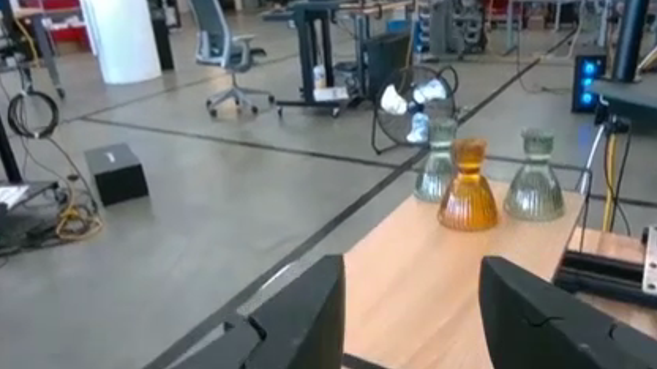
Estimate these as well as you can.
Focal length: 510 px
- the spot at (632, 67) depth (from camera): 1.09 m.
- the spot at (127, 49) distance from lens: 6.14 m.
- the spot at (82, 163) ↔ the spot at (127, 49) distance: 2.84 m.
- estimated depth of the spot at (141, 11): 6.07 m.
